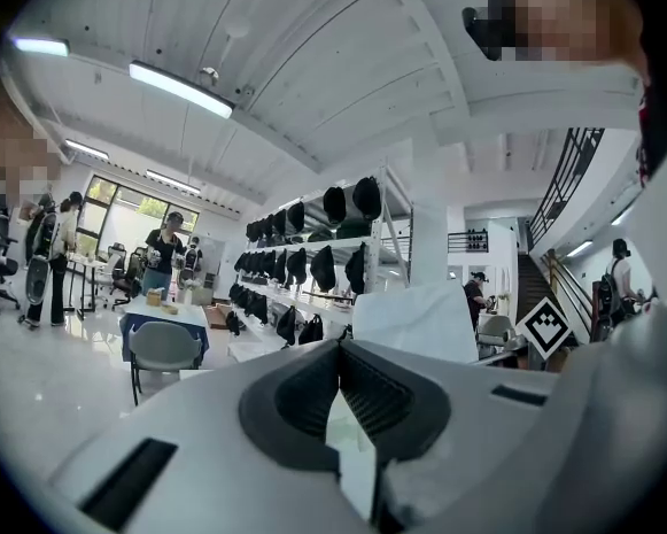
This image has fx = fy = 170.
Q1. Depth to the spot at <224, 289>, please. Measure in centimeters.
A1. 414.8 cm

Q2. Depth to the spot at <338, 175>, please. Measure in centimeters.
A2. 205.4 cm

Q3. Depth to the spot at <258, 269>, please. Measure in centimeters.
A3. 159.7 cm

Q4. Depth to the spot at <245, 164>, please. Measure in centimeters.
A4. 244.9 cm

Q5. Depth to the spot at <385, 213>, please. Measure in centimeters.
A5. 94.5 cm

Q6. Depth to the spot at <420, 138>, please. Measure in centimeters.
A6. 123.2 cm

